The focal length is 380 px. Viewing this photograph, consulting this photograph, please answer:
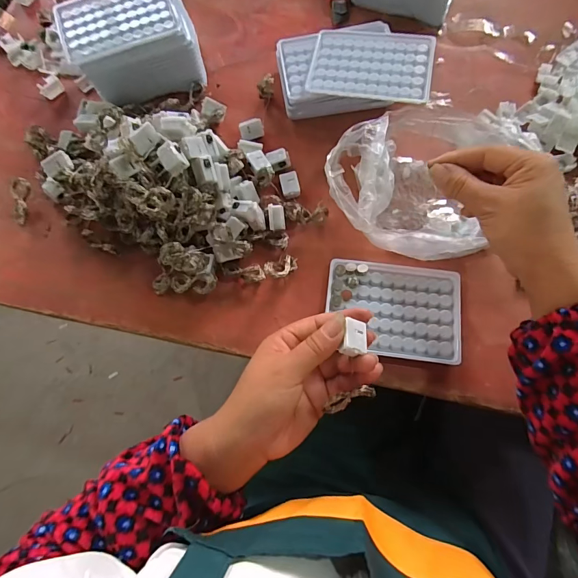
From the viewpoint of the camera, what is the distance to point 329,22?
52.1cm

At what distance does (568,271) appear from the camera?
0.261 metres

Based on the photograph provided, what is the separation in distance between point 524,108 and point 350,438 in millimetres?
437

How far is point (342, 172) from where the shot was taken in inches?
15.89

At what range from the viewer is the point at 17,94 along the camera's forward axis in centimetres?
50.1

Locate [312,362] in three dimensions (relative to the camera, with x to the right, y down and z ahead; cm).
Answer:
(1.8, 5.5, 28.3)

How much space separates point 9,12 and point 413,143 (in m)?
0.568

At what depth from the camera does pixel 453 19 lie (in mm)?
511

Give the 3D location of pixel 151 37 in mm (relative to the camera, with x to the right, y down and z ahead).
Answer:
(-150, -274, 426)

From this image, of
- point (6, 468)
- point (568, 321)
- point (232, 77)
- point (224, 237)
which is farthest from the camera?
point (6, 468)

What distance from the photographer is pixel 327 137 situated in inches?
18.41

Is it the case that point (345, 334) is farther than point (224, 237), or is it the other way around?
point (224, 237)

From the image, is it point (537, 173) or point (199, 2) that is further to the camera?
point (199, 2)

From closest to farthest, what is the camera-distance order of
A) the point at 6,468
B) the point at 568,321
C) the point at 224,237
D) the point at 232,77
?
the point at 568,321 → the point at 224,237 → the point at 232,77 → the point at 6,468

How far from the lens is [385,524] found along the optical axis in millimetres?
280

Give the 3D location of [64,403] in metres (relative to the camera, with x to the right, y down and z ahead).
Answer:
(-0.514, 0.264, 0.880)

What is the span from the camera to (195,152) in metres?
0.368

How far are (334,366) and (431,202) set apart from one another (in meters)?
0.225

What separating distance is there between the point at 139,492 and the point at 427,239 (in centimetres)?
33.0

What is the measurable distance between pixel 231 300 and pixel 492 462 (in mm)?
320

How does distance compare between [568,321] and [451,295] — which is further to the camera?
[451,295]

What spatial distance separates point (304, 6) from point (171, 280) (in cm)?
42.5

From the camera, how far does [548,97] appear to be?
0.457 metres
